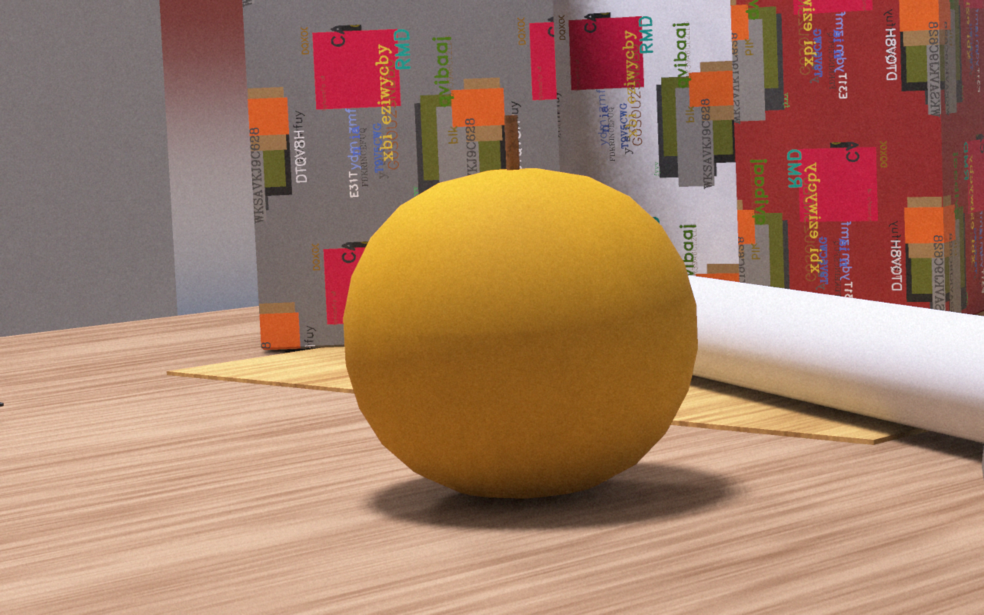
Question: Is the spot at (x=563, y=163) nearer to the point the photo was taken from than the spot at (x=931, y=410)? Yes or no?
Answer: no

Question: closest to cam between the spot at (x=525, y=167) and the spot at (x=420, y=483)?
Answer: the spot at (x=420, y=483)

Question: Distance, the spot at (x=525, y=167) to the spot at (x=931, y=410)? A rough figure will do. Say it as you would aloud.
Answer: twenty-four centimetres

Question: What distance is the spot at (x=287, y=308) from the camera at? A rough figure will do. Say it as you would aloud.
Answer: sixty-five centimetres

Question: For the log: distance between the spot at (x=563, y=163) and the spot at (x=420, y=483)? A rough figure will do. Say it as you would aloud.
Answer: thirty-three centimetres

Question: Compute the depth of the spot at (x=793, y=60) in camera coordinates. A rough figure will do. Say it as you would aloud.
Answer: sixty-five centimetres

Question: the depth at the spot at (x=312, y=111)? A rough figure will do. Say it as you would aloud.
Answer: sixty-five centimetres

